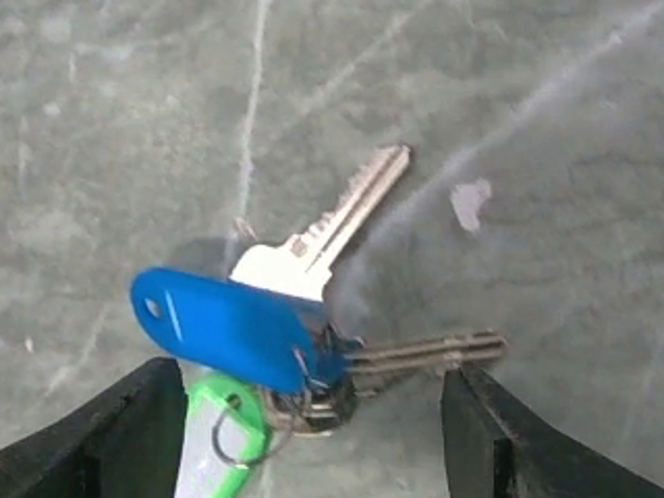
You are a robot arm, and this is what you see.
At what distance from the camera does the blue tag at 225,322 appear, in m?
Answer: ~0.160 metres.
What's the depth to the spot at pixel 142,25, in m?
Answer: ~0.186 metres.
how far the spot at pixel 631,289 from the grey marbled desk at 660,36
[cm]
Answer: ~4.4 centimetres.
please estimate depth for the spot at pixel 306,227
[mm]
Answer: ~169 millimetres.
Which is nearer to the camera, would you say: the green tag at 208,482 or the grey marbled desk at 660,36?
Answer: The grey marbled desk.
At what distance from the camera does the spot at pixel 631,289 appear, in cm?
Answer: ~14.2 centimetres.
